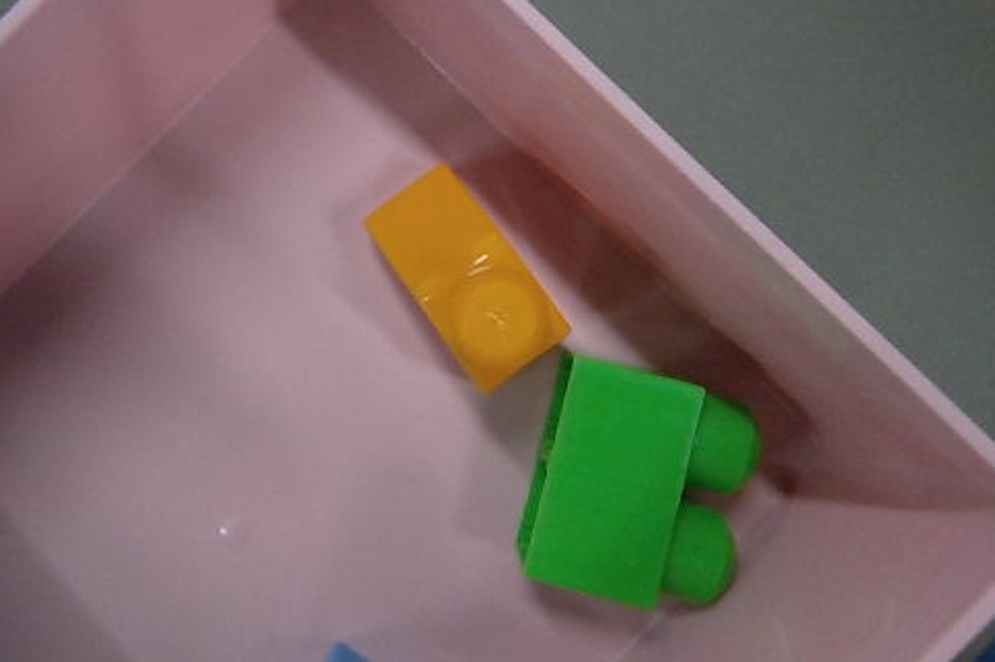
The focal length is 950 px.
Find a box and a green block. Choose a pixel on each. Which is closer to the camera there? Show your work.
Box: at (107, 366), depth: about 31.3 cm
Green block: at (632, 438), depth: about 26.6 cm
Depths: 26.6 < 31.3
Answer: green block
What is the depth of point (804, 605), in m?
0.243
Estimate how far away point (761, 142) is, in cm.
30.5
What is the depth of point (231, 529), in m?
0.305
